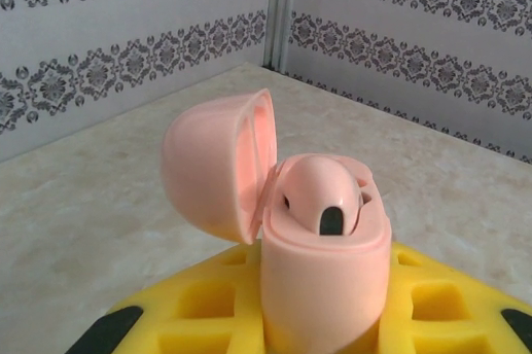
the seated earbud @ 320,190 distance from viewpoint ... 60 mm.
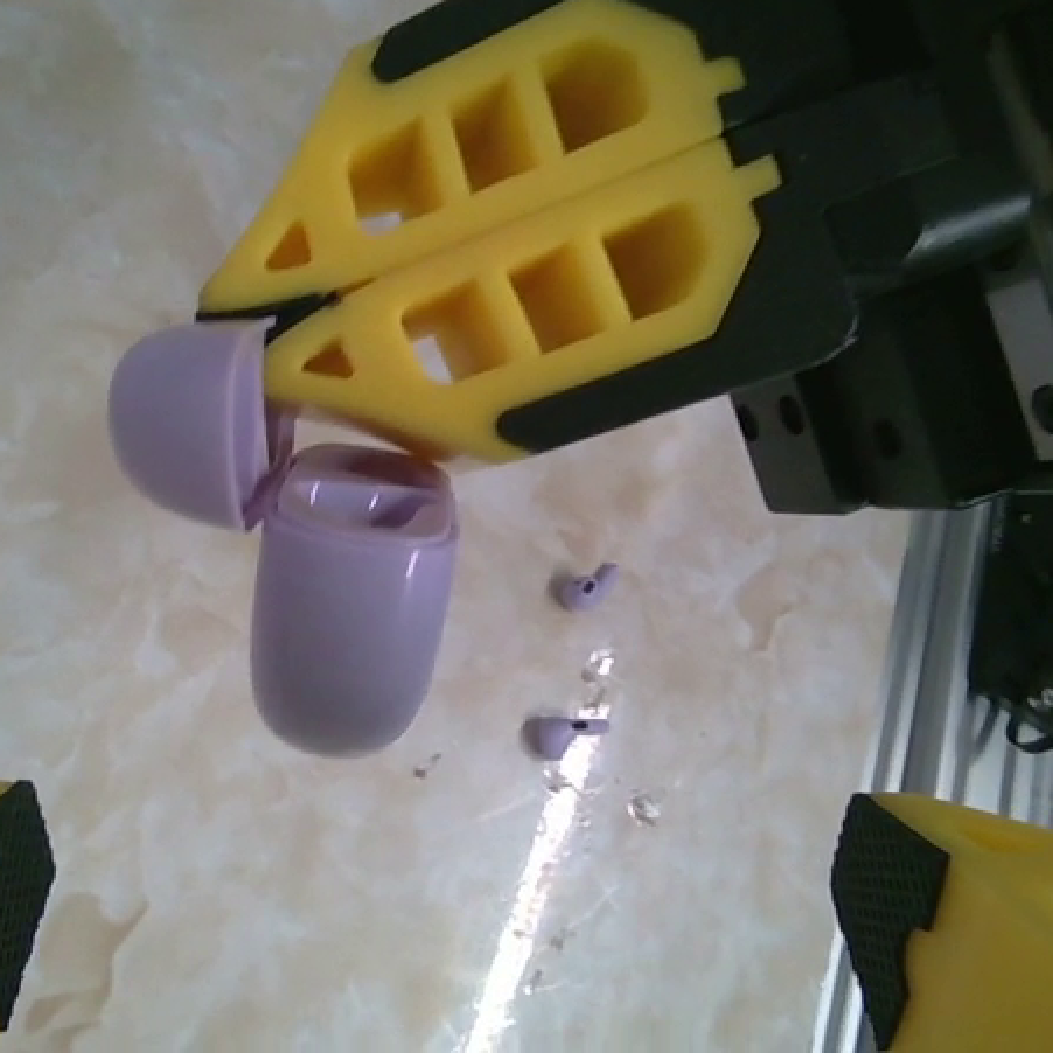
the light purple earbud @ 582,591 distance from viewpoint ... 373 mm.
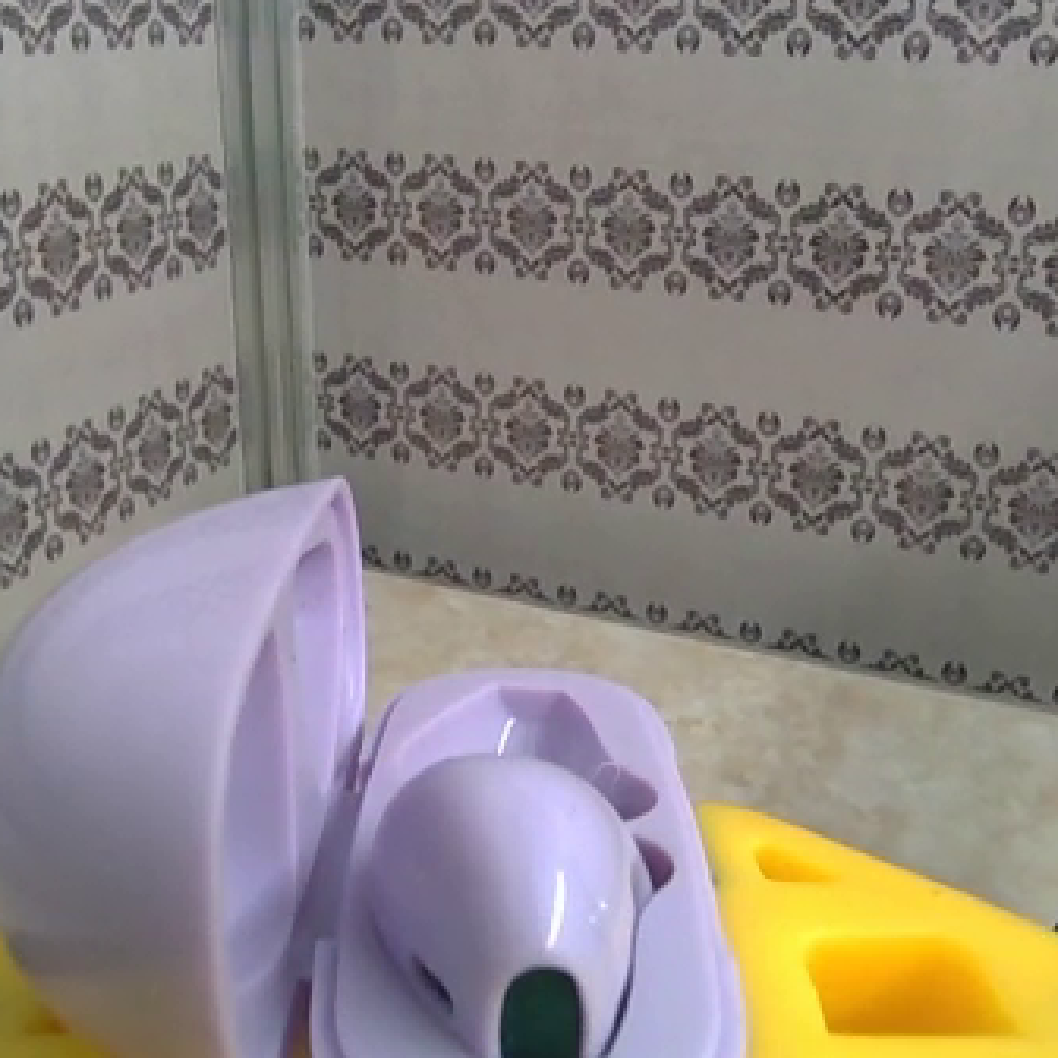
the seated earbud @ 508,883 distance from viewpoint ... 58 mm.
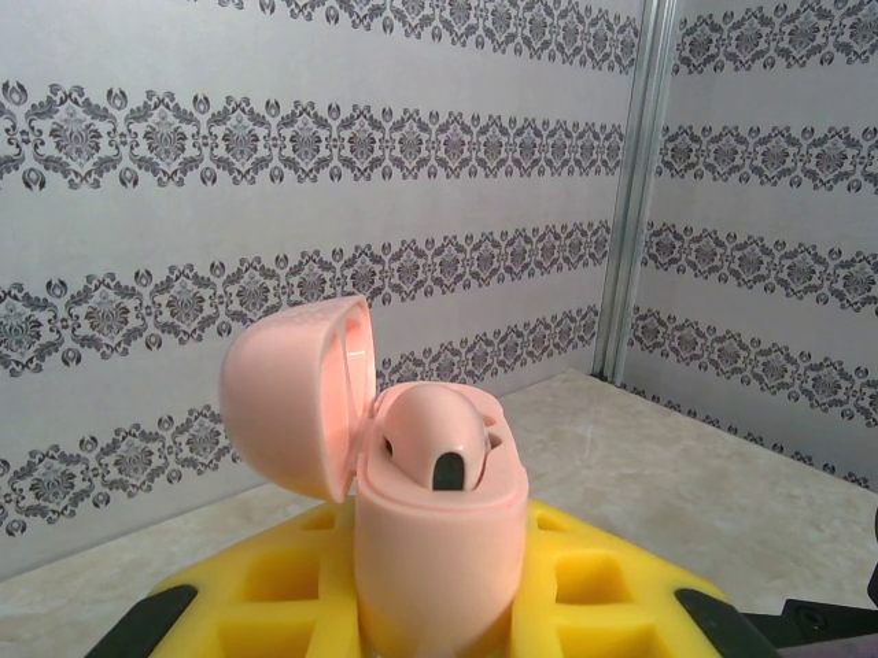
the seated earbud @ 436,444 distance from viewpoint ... 59 mm.
